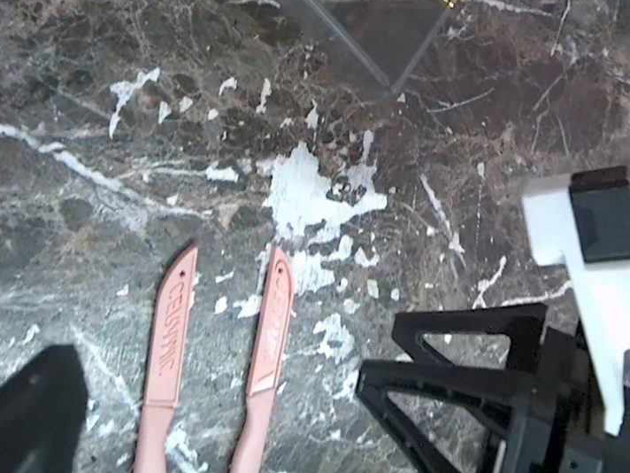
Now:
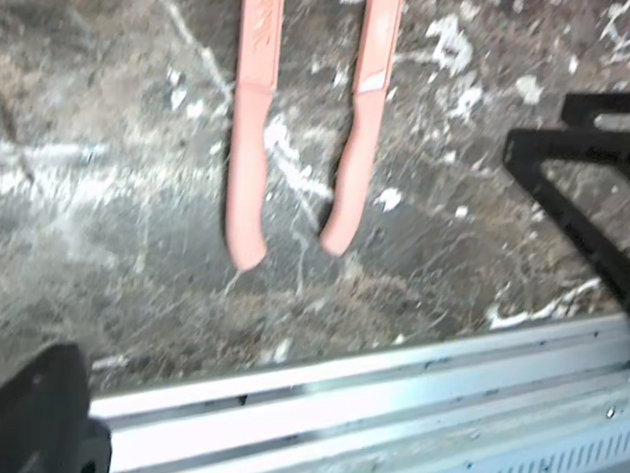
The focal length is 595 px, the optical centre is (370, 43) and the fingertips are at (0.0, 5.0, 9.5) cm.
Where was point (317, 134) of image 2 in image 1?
[214, 433]
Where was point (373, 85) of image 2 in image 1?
[263, 386]
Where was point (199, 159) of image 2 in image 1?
[107, 471]
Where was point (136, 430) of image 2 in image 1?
out of view
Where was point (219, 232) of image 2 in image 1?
out of view
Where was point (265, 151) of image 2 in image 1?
[165, 456]
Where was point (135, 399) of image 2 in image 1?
out of view
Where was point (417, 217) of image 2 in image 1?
out of view
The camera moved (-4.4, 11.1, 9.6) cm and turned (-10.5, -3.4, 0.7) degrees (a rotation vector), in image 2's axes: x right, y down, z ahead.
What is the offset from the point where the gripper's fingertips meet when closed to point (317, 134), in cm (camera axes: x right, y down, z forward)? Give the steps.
In image 1: (214, 433)
Lens distortion: small, but non-square pixels can throw off triangulation
Depth ~ 31.2 cm
Right of the camera ~ -2.8 cm
Down from the camera ~ 4.5 cm
Offset = (right, down, depth) - fingertips = (-2.8, 4.5, 31.2) - (0.0, 5.0, 9.5) = (-2.8, -0.5, 21.7) cm
Between the fingers? no
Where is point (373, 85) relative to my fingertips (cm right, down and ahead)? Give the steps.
In image 1: (263, 386)
Lens distortion: small, but non-square pixels can throw off triangulation
Depth ~ 31.5 cm
Right of the camera = (x - centre x) * depth / focal length = (373 - 370) * 31.5 / 595 = 0.2 cm
Down from the camera = (y - centre y) * depth / focal length = (85 - 43) * 31.5 / 595 = 2.2 cm
Offset = (right, down, depth) - fingertips = (0.2, 2.2, 31.5) - (0.0, 5.0, 9.5) = (0.2, -2.8, 22.0) cm
Between the fingers? no
